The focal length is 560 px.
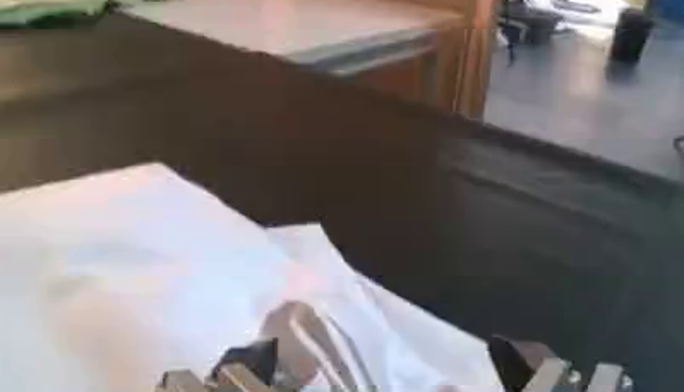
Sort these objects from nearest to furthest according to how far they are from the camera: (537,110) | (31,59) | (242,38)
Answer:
(31,59)
(242,38)
(537,110)

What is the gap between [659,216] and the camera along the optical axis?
1.380ft

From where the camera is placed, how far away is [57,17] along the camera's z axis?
83.6cm

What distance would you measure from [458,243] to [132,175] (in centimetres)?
22.2

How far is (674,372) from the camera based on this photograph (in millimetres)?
274

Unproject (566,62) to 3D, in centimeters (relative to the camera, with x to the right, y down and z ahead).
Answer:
(180.9, -107.2, 446.2)

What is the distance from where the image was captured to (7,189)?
390 mm

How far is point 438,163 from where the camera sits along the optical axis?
0.48 metres

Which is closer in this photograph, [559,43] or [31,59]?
[31,59]

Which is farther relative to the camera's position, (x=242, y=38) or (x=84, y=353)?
(x=242, y=38)

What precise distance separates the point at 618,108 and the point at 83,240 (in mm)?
3793

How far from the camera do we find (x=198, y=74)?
650 mm

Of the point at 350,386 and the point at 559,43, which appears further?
the point at 559,43

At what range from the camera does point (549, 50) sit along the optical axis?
4.79 m

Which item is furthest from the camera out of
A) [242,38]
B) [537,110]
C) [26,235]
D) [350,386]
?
[537,110]

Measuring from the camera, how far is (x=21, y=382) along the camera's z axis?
21.7 centimetres

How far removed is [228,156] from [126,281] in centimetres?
21.3

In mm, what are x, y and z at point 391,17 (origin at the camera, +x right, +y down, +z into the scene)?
(95, -336, 1066)

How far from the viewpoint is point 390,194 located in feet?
1.40

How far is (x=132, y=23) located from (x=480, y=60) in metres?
0.60

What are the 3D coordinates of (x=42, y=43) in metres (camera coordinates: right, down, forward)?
(-0.380, -0.192, 0.720)

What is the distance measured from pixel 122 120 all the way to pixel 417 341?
37.2 cm

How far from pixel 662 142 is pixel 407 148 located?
3076 mm
